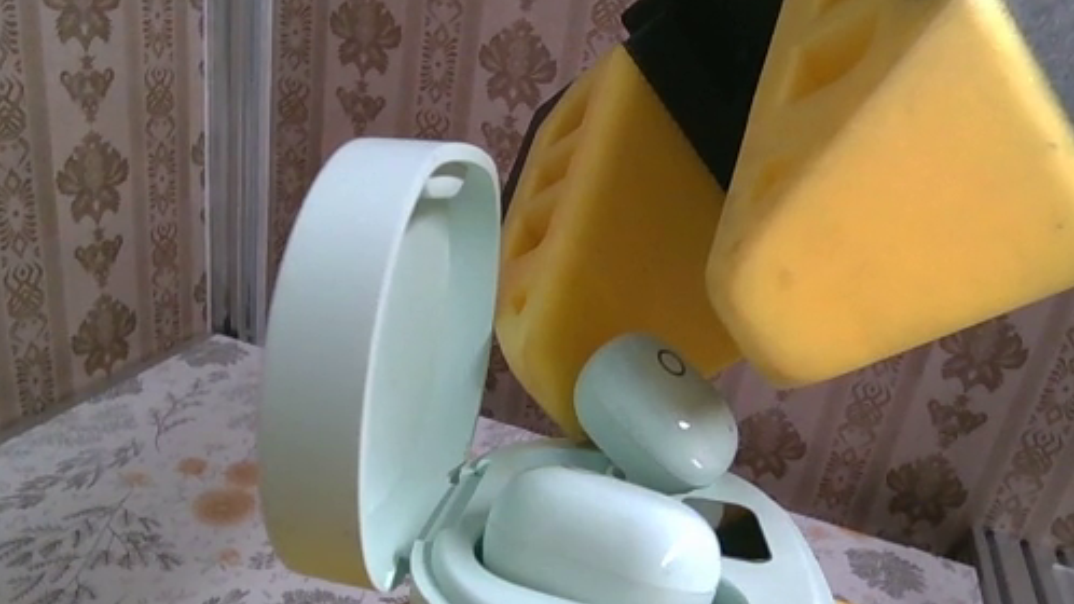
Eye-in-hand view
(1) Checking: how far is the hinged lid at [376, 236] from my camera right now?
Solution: Around 59 mm
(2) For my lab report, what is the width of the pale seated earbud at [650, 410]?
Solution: Around 19 mm
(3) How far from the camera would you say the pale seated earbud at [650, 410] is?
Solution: Around 87 mm
